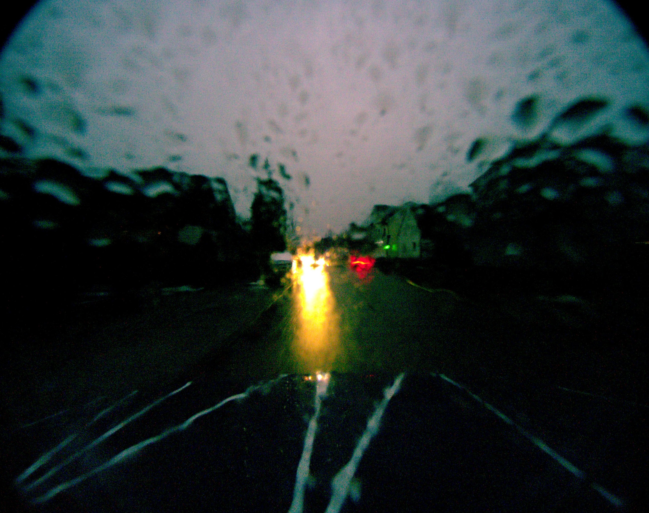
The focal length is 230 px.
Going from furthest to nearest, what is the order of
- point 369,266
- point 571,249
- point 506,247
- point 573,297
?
point 369,266 > point 506,247 > point 571,249 > point 573,297

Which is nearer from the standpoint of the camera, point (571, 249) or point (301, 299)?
point (301, 299)

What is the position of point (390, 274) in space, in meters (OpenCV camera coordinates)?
(5.73, 1.34, 20.14)

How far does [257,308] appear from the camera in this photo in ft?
23.7

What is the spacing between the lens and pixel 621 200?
12.7 m

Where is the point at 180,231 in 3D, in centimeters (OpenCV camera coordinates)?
(-877, -167, 1376)

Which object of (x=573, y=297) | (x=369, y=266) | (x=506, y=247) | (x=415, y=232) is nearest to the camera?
(x=573, y=297)

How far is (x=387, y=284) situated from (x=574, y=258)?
42.4ft

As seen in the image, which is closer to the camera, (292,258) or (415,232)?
(292,258)

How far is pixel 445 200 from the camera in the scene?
698 inches

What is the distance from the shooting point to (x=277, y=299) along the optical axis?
29.5 feet

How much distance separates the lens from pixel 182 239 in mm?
13794

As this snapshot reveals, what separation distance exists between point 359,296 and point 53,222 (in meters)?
17.5

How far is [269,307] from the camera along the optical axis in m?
7.64

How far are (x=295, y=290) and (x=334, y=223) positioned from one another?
21.8m

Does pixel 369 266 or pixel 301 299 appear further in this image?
pixel 369 266

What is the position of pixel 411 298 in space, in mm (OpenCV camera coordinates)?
(3238, 1501, 8579)

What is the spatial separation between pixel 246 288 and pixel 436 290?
351 inches

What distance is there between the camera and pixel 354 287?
11.6 metres

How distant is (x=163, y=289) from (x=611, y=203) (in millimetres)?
24460

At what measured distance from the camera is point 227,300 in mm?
8650

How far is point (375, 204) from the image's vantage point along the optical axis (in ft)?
172

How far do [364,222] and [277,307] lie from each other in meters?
32.6
